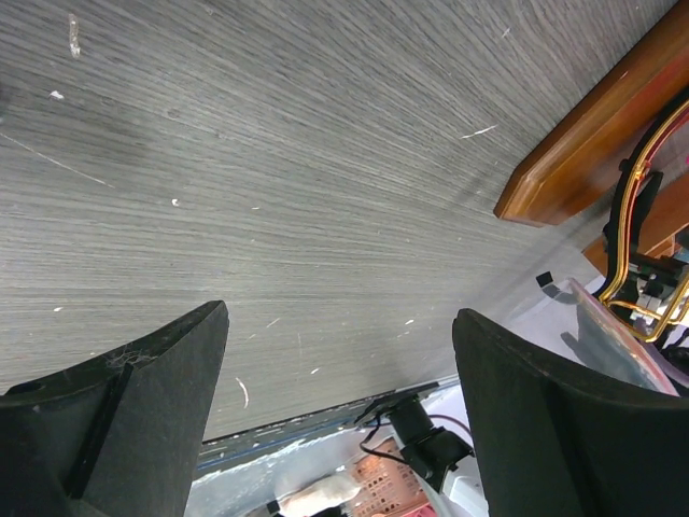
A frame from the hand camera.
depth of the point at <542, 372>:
9 centimeters.
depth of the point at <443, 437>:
66 centimeters.
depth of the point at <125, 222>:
16 centimeters.
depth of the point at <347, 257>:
27 centimeters.
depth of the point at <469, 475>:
61 centimeters.
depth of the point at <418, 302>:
39 centimeters.
